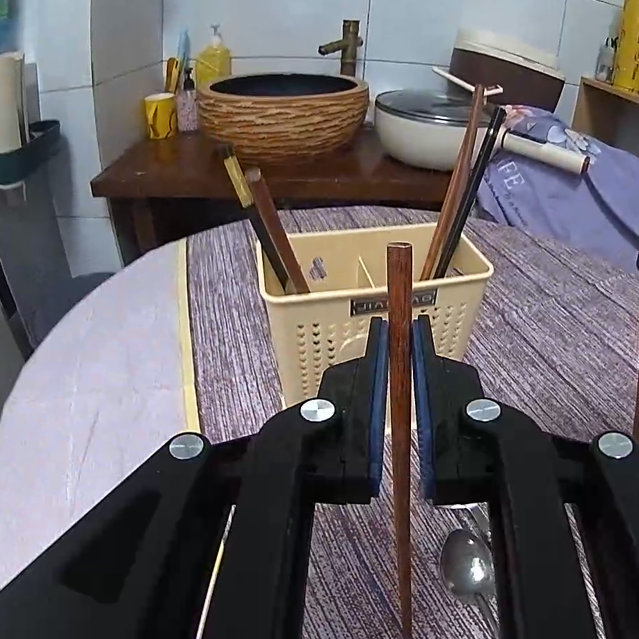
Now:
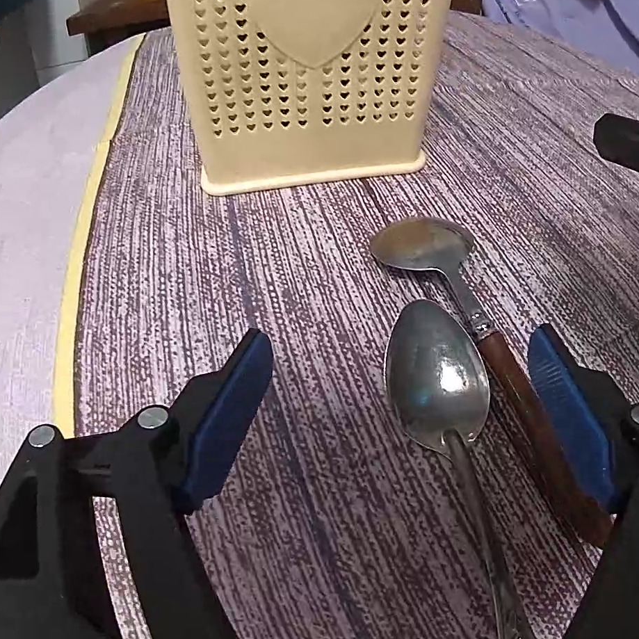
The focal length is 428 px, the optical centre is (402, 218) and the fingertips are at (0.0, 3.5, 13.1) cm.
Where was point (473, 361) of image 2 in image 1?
[489, 562]
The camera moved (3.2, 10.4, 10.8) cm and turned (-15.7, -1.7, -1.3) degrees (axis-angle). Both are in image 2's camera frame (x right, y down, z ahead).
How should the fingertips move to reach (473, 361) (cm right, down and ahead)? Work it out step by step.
Same point in image 1: (489, 562)
Lens distortion: too large to triangulate
Estimated depth: about 14.1 cm
Right of the camera: about 2.5 cm
Down from the camera: about 5.0 cm
From the fingertips = (right, down, depth) - fingertips = (2.5, 5.0, 14.1) - (0.0, 3.5, 13.1) = (2.5, 1.5, 1.0) cm
Is that point where the fingertips would close? maybe
